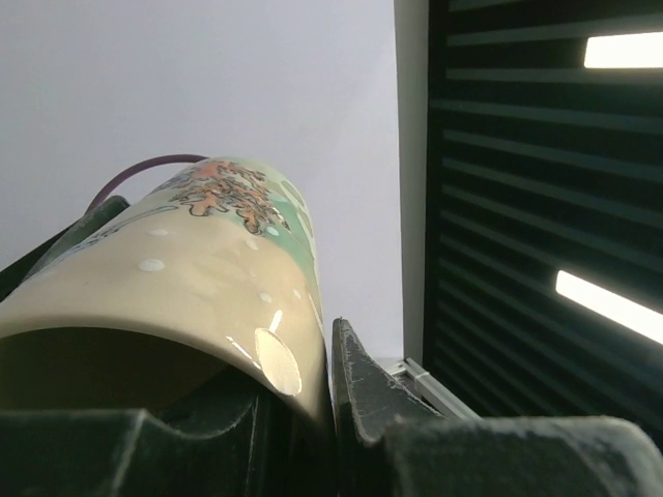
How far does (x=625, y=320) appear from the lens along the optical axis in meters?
1.696

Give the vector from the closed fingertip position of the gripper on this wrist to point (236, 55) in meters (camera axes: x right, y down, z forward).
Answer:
(-0.131, -0.304, 0.497)

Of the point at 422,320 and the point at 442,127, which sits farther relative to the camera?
the point at 422,320

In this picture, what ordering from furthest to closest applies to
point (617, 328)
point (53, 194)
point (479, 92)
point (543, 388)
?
point (543, 388), point (479, 92), point (617, 328), point (53, 194)

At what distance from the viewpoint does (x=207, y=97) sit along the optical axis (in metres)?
0.647

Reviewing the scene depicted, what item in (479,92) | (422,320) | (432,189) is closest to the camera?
(479,92)

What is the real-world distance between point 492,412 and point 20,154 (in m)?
2.739

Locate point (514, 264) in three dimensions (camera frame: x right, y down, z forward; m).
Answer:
(0.900, 0.079, 2.182)

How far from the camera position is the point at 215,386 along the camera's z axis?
0.283 feet

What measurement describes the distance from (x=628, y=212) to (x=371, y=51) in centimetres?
137.5

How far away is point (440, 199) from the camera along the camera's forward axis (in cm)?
250.4

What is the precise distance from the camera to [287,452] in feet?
0.330

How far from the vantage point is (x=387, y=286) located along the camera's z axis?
88.0cm

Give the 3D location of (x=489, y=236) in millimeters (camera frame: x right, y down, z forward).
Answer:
(806, -61, 2266)

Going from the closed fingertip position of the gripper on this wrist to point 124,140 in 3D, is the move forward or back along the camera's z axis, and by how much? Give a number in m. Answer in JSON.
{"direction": "forward", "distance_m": 0.473}

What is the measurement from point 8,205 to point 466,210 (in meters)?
2.117

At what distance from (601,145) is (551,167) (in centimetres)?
23.1

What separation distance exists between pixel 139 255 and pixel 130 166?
1.937 ft

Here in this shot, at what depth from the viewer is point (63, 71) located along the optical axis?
22.58 inches

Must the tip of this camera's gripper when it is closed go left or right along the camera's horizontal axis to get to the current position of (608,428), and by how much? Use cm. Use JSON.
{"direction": "right", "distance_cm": 2.6}

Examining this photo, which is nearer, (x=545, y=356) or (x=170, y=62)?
(x=170, y=62)

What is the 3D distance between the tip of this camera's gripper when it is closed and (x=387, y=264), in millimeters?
724

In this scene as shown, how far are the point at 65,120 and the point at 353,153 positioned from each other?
16.77 inches

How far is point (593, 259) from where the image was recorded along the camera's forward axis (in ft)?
5.880

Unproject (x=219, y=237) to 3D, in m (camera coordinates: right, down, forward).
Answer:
(-0.031, -0.003, 0.125)

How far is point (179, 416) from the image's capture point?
0.070 meters

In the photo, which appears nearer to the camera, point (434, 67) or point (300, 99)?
point (300, 99)
